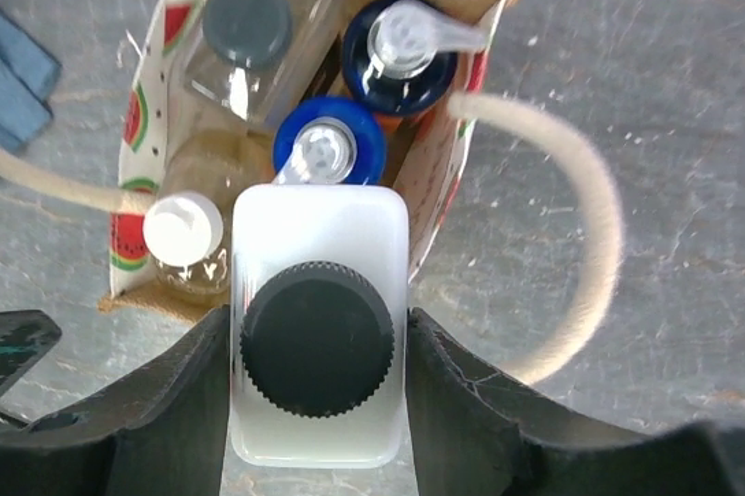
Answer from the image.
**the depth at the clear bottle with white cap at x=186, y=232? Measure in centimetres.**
about 21.9 cm

